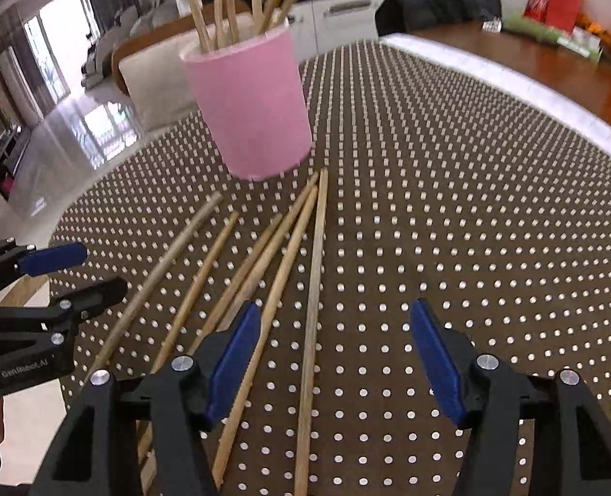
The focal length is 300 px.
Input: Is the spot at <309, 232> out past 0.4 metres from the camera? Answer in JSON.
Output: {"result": false}
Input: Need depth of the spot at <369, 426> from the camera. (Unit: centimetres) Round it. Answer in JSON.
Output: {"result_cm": 12}
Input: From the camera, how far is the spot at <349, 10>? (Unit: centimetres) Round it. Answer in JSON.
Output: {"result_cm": 99}
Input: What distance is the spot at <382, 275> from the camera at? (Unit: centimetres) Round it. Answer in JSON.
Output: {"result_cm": 17}
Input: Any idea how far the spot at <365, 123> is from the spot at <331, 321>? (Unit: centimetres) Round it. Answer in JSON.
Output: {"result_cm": 19}
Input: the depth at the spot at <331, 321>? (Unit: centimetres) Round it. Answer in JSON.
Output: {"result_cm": 16}
